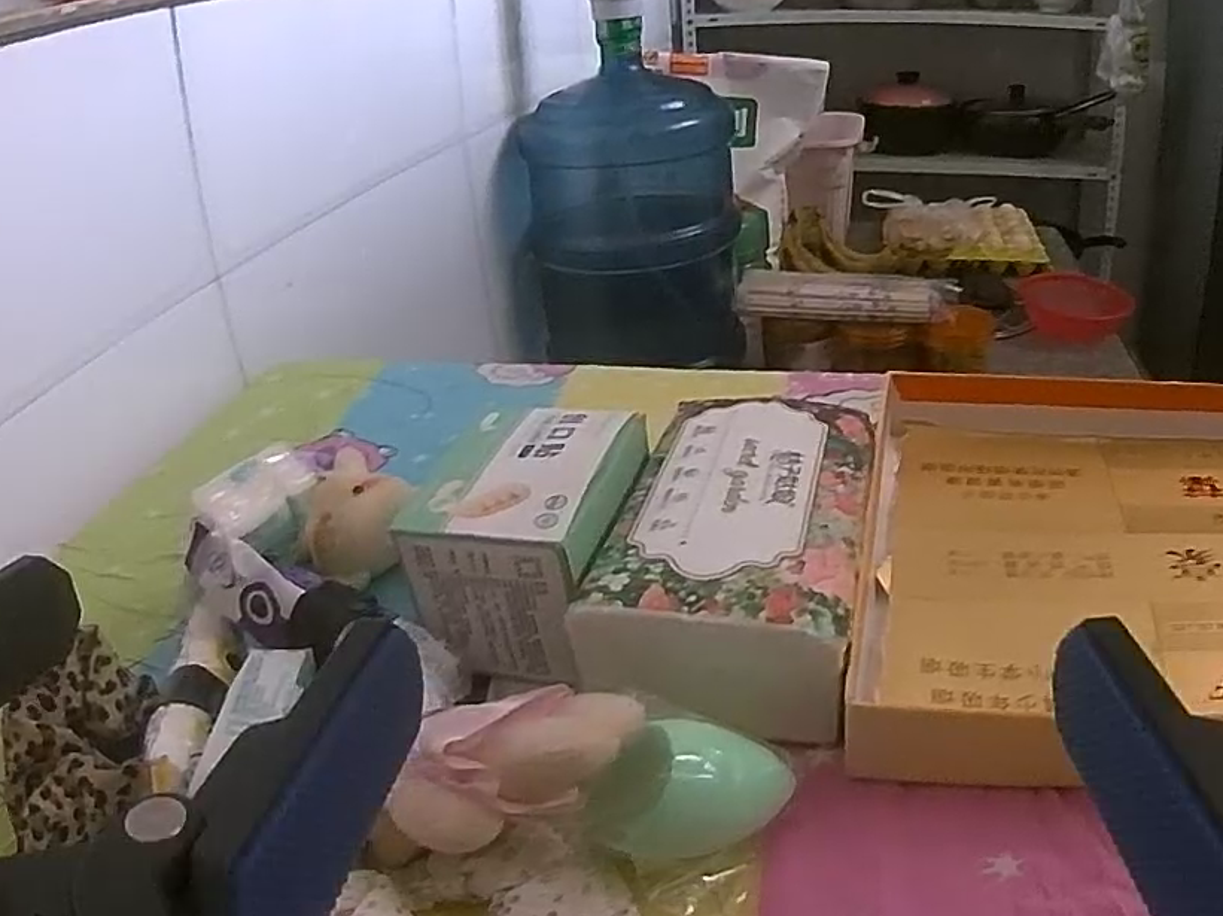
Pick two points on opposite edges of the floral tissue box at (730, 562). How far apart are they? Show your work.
Real span ≈ 8.3 cm
Endpoints: (602, 546), (857, 578)
Apparent span = √((857 − 602)² + (578 − 546)²) = 257 px
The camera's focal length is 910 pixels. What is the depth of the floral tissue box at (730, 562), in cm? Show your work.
Depth = focal length × real span ÷ apparent span = 910 × 8.3 ÷ 257 = 29.4 cm
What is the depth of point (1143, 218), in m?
2.22
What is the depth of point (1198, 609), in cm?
31.4
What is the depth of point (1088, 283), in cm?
135.2
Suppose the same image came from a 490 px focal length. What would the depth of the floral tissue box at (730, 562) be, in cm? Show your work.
Depth = focal length × real span ÷ apparent span = 490 × 8.3 ÷ 257 = 15.8 cm
